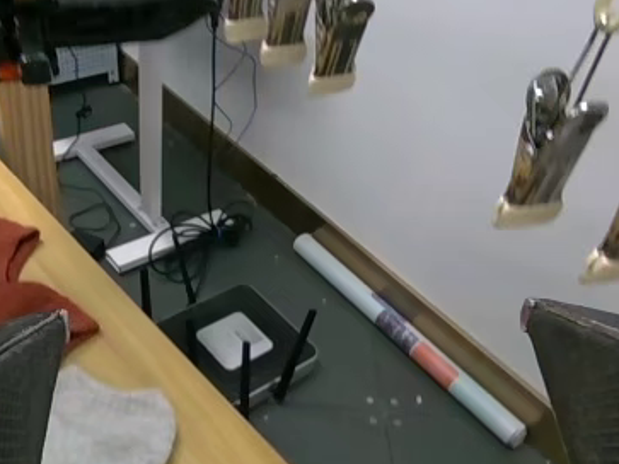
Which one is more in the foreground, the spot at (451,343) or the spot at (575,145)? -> spot at (575,145)
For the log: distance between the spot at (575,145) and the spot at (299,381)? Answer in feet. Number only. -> 3.4
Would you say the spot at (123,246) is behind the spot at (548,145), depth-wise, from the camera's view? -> yes
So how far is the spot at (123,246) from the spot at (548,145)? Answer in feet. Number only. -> 4.0
